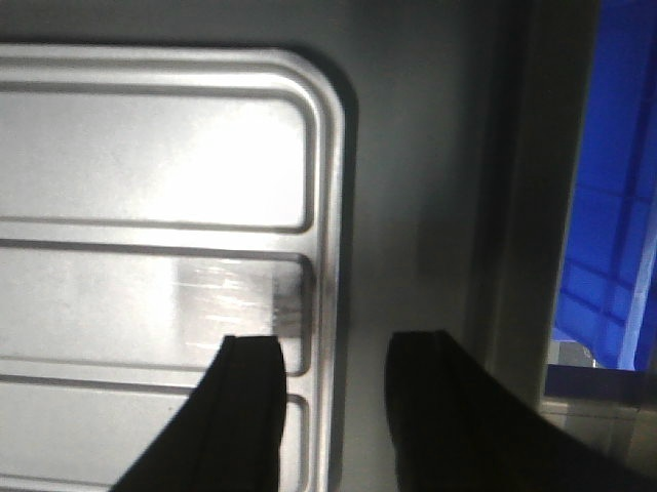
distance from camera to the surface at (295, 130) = 5 inches.
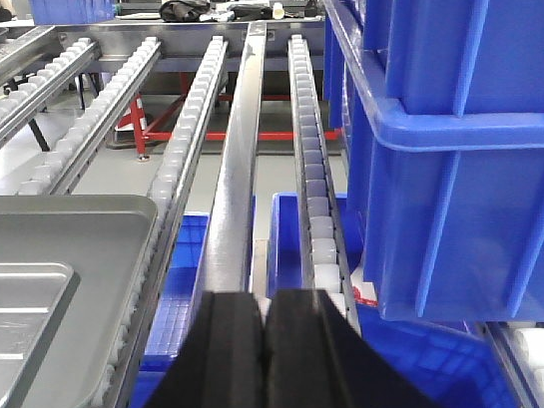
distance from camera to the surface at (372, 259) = 15 inches.
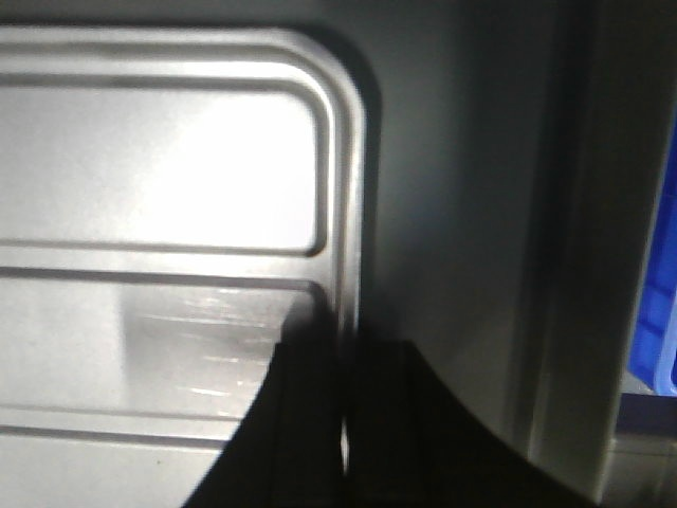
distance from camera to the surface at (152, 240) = 5 inches.
